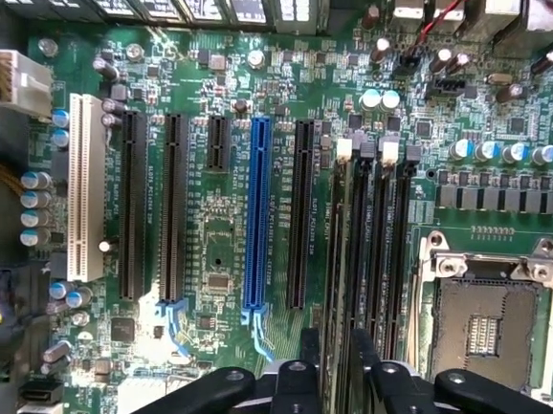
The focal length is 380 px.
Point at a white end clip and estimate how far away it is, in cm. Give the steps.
Location: (344, 148)
Edges: (343, 138), (343, 162)
Apparent size = 162 - 138 = 24 px
Real size ≈ 1.1 cm
Distance from the camera = focal length · real size / apparent size = 380 · 1.1 / 24 = 17.4 cm
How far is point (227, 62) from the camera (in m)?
0.179
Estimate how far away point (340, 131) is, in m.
0.182
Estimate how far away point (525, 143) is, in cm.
18.2
